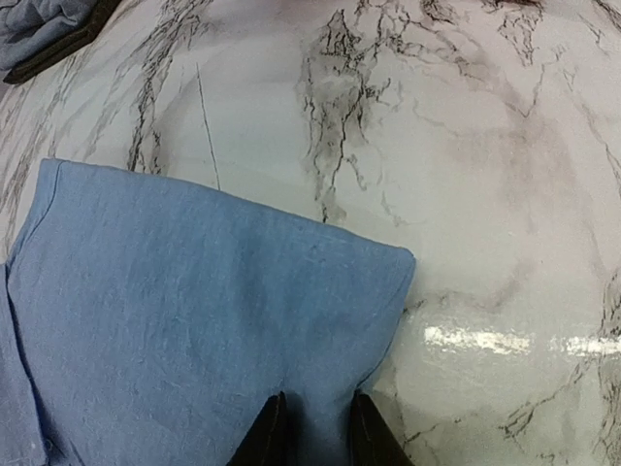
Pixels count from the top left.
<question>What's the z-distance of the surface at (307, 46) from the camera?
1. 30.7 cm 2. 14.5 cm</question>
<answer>2. 14.5 cm</answer>
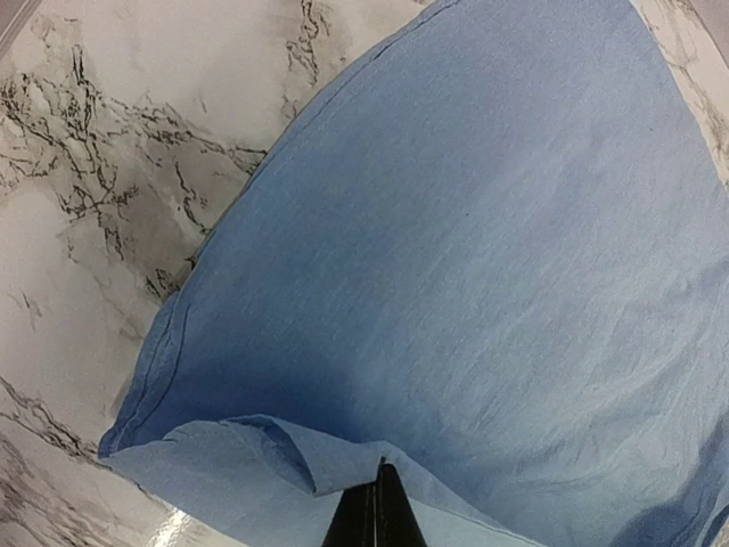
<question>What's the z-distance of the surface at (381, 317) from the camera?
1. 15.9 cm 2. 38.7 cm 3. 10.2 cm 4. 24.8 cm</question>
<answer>1. 15.9 cm</answer>
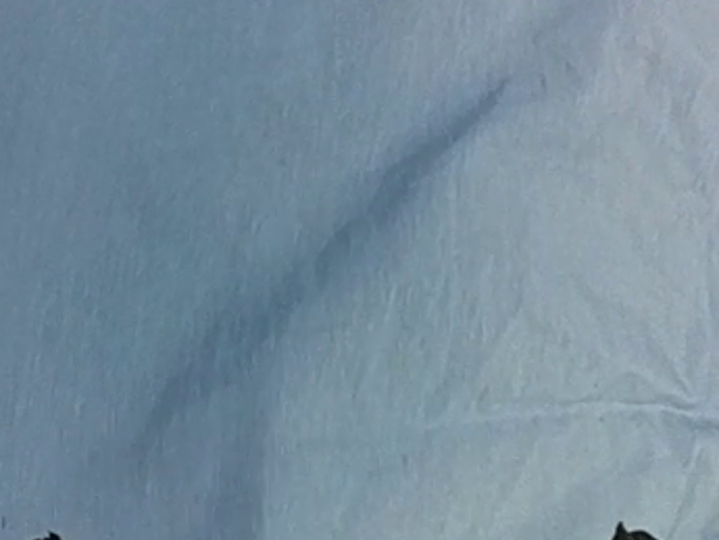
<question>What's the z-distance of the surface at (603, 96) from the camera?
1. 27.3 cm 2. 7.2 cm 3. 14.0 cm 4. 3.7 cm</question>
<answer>1. 27.3 cm</answer>
